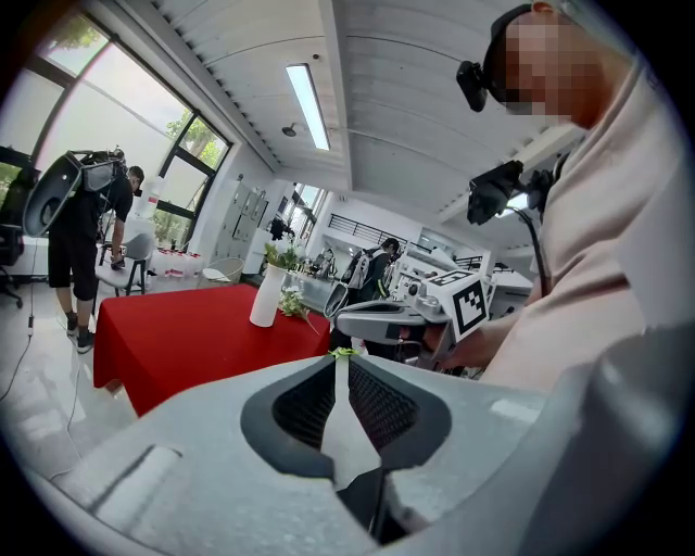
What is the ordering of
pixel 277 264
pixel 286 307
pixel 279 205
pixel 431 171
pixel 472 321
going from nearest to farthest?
pixel 472 321, pixel 277 264, pixel 286 307, pixel 431 171, pixel 279 205

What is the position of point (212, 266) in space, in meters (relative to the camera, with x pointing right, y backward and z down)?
(-2.211, -2.332, -0.130)

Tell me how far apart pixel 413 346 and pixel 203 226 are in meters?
3.393

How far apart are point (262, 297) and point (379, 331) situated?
510 millimetres

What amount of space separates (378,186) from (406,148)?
122.2cm

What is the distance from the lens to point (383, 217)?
487.0cm

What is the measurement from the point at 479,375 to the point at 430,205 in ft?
11.502

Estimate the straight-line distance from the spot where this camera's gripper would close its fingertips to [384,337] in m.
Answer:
0.089

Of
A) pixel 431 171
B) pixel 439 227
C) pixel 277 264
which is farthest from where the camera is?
pixel 439 227

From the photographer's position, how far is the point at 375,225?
15.971 feet

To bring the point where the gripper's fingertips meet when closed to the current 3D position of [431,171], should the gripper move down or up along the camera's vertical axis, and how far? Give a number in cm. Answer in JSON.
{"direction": "up", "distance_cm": 158.8}

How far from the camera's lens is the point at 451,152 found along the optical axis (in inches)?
60.76

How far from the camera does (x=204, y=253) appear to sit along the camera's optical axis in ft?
7.429

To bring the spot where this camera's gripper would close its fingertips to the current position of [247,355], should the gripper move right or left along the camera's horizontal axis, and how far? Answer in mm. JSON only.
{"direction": "left", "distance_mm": 274}

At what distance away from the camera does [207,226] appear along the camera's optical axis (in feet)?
7.424

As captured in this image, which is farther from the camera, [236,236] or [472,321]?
[236,236]

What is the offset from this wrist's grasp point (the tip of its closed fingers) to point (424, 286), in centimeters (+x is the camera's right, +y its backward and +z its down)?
(10.6, -11.0, -3.7)

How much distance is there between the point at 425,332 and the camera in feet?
0.605

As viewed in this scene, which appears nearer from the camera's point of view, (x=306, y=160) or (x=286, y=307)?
(x=286, y=307)

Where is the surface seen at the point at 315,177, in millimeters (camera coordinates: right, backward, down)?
(-629, -3318, -2158)

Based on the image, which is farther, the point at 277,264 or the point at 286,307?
the point at 286,307

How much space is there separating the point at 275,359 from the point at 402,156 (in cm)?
270.8

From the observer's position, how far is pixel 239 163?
2.425 meters

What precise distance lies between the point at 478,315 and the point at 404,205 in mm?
3554

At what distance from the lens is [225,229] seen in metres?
2.344

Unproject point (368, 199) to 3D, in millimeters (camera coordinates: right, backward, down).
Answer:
(525, -3265, -1588)

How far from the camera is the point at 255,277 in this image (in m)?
3.545
